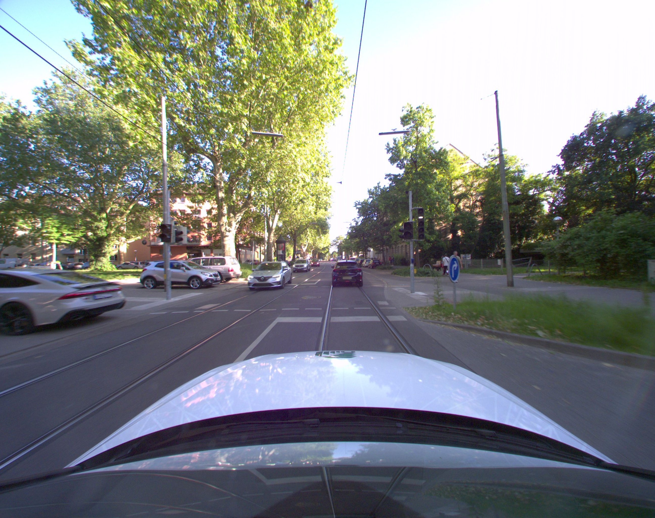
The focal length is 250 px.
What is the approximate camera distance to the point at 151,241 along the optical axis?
52077mm

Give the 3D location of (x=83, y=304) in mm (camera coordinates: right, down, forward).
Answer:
(-5891, 1105, 5799)

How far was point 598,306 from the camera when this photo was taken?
4256 mm

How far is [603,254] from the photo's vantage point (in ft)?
37.4

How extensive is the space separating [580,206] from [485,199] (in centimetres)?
1305

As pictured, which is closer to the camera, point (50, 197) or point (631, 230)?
point (631, 230)

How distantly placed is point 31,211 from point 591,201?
57.5m

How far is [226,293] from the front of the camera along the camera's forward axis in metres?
11.7

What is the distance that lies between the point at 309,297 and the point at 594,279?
13303 mm

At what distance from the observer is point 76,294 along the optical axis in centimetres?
575

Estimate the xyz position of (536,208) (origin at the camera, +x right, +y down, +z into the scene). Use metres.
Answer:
(26.58, -6.34, 31.84)

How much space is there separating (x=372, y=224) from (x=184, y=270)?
23151 millimetres

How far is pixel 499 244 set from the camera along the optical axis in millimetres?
33320

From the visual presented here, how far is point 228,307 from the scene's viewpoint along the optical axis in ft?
25.9

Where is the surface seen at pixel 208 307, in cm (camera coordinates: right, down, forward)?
(-401, 162, 798)

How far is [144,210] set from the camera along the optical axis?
3628cm

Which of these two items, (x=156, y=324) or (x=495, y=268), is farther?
(x=495, y=268)

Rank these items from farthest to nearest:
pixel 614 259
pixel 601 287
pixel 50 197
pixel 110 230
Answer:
pixel 50 197 → pixel 110 230 → pixel 614 259 → pixel 601 287

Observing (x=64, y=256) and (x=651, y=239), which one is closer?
(x=651, y=239)

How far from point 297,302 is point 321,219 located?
4736 centimetres

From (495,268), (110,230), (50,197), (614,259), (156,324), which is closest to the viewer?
(156,324)

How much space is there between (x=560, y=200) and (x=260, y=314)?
33054 millimetres

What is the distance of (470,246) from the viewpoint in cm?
3218
